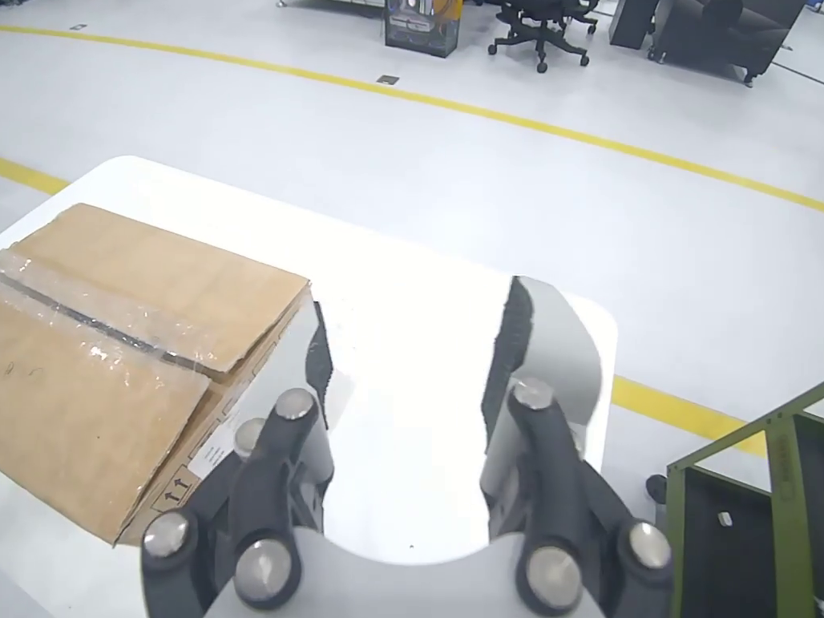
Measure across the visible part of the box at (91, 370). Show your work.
Physical size ≈ 23.9 cm
Endpoints: (7, 475), (195, 241)
Apparent size = √((195 - 7)² + (475 - 241)²) = 300 px
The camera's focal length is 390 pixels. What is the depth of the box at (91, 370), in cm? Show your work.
Depth = focal length · physical size / apparent size = 390 · 23.9 / 300 = 31.1 cm
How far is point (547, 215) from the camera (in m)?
1.605
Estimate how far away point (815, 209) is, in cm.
173.2
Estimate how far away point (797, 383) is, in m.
1.197
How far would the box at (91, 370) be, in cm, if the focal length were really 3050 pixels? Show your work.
Depth = focal length · physical size / apparent size = 3050 · 23.9 / 300 = 243.0 cm
